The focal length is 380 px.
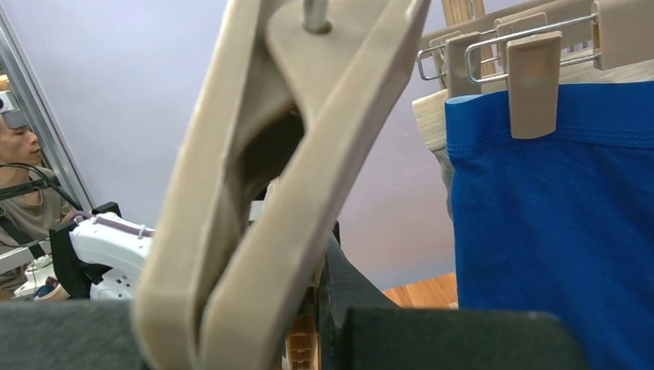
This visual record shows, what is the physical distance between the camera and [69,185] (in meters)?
0.747

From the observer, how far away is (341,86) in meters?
0.062

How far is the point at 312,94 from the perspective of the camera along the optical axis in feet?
0.206

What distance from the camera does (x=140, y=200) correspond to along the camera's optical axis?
775 millimetres

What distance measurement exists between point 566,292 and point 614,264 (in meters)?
0.029

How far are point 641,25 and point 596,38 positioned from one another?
14 millimetres

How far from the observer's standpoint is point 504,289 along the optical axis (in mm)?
231

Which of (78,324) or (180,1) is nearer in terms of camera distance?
(78,324)

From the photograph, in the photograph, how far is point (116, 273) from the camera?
1.675ft

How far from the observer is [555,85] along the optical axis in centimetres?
16.8

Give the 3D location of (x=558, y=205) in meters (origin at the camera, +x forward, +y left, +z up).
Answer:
(0.202, -0.123, -0.011)

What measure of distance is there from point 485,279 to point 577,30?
142 millimetres

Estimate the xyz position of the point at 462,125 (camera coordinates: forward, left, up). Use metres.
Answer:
(0.188, -0.067, 0.030)

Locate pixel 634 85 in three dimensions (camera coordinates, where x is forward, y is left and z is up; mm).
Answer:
(161, -130, 42)

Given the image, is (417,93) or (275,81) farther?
(417,93)

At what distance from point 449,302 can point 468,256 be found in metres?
0.565

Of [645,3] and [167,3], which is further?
[167,3]

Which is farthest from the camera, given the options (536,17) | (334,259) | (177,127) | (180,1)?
(177,127)

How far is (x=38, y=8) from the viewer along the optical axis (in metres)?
0.665

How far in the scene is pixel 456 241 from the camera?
0.736 feet

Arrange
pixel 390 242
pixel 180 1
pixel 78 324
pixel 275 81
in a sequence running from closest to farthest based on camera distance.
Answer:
pixel 78 324
pixel 275 81
pixel 180 1
pixel 390 242

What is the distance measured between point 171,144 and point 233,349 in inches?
30.20

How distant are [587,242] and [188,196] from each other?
22.1cm
